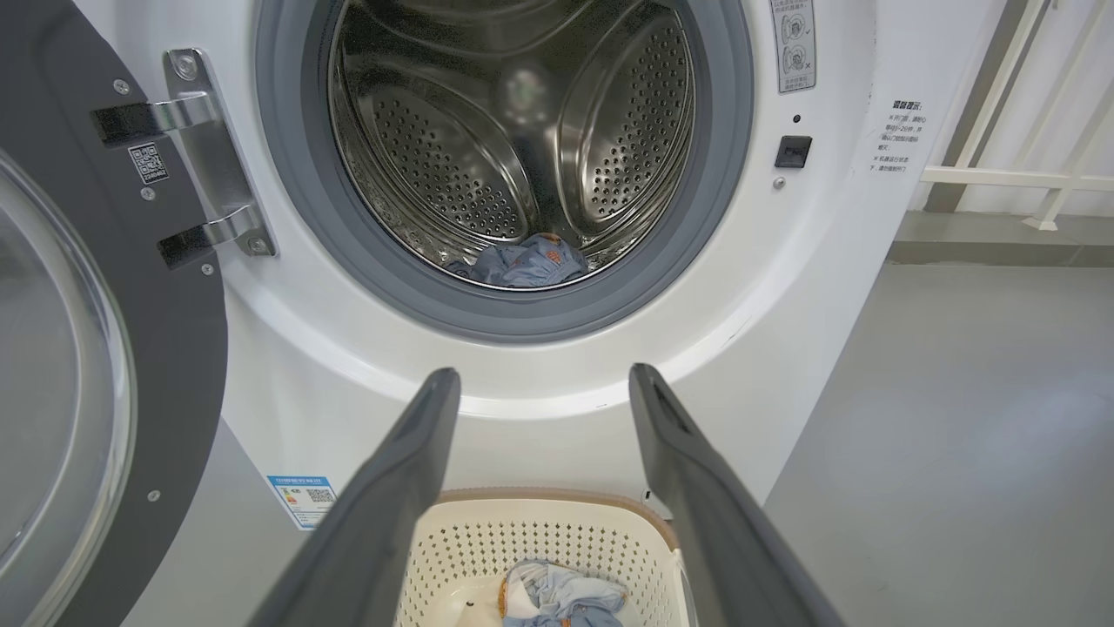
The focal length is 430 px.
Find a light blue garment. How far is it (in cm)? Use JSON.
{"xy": [567, 595], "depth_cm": 46.7}
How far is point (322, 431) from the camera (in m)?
0.42
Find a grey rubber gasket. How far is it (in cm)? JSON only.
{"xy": [485, 314], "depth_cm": 38.4}
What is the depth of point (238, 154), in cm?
29.2
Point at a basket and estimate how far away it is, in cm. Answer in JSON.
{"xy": [489, 528], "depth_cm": 47.1}
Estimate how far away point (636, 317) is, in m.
0.39
